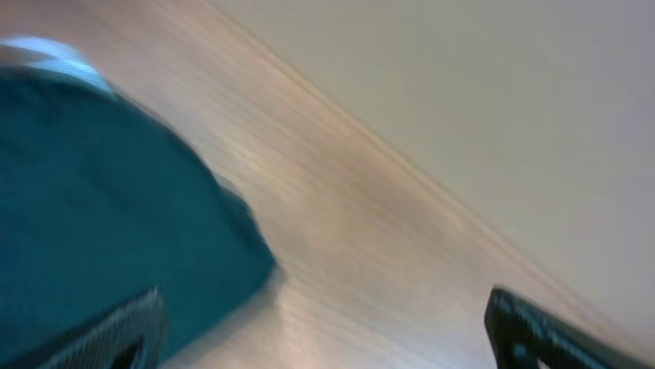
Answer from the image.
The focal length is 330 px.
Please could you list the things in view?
Dark teal cloth, wood-toned surface, pale patch, plain beige area, dark gripper jaws
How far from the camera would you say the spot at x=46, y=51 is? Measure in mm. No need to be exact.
343
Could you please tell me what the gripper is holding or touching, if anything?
The gripper doesn't appear to be holding anything, as nothing can be seen between its jaws.
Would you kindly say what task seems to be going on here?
The gripper may be about to handle or fold the dark teal cloth, though a single photo doesn't make the task certain.
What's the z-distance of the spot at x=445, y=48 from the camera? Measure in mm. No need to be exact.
350
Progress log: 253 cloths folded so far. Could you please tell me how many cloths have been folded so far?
So far, 253 cloths have been folded.
